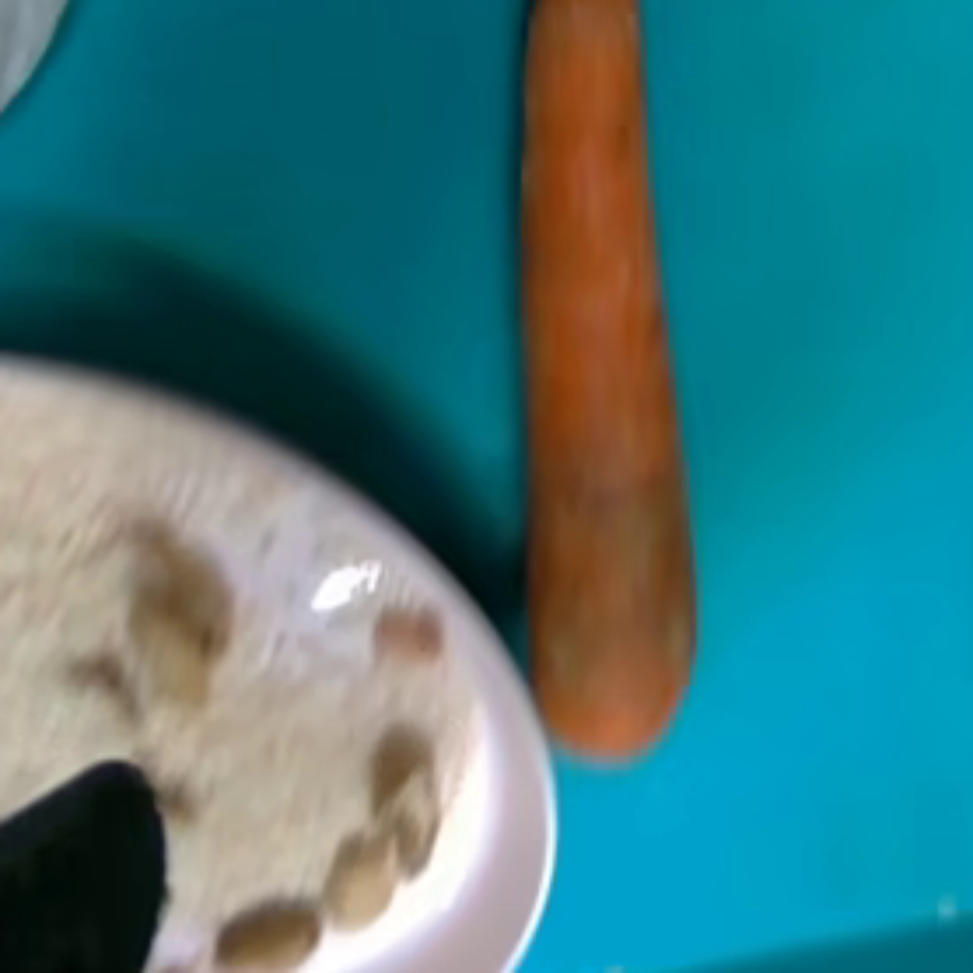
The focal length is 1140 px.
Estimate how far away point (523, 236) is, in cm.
16.3
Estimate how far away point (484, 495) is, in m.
0.195
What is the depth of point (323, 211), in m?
0.172
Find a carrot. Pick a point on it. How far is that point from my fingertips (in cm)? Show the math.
Where the fingertips would meet: at (570, 825), depth ≈ 9.5 cm
Carrot: at (614, 547), depth ≈ 17.2 cm
Forward = object depth − fingertip depth = 17.2 − 9.5 = 7.7 cm
Right of the fingertips ≈ 0.6 cm
Down from the fingertips ≈ -1.5 cm
Distance = √(forward² + right² + down²) = √(7.7² + 0.6² + (-1.5)²) = 7.9 cm
